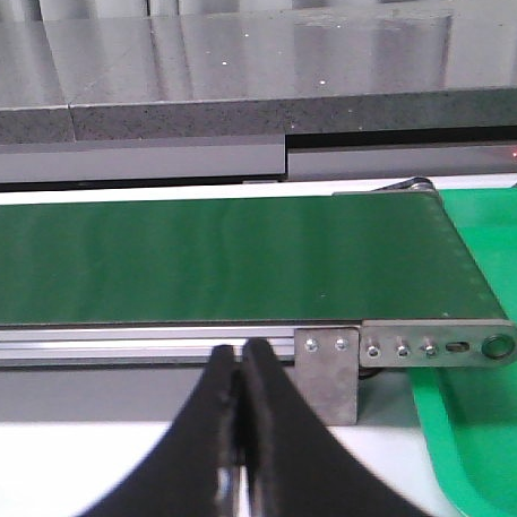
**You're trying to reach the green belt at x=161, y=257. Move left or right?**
left

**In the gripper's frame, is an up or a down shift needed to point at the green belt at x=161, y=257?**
down

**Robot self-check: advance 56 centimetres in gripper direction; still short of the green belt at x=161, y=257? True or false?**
false

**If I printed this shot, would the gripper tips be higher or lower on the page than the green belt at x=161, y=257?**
lower

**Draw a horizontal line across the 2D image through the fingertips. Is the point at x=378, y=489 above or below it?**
below

